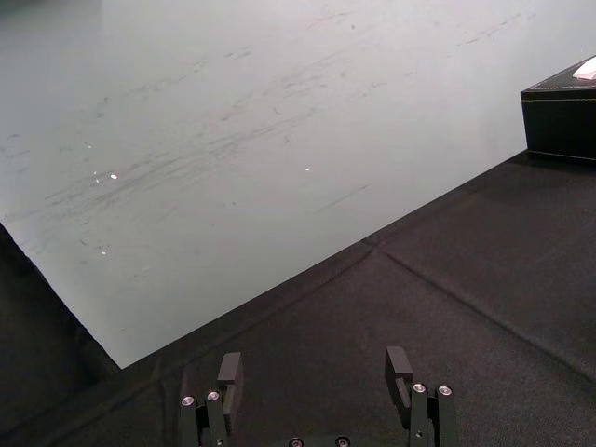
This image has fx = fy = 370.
### camera to the surface at 60,341 distance pls
(in centimeters)
approx. 60.1 centimeters

### How far back from the lens is the surface at 458,45? (in centimeters)
approx. 72.3 centimeters

### distance from camera to the surface at 534,81? (in centimeters)
approx. 80.6 centimeters

### nearer the camera? the surface at 470,276 or the surface at 38,157
the surface at 470,276

### Distance of the surface at 26,400 from the lens? (in centimeters)
approx. 55.5 centimeters

### More than 40 centimeters between the camera and the surface at 76,399?
yes

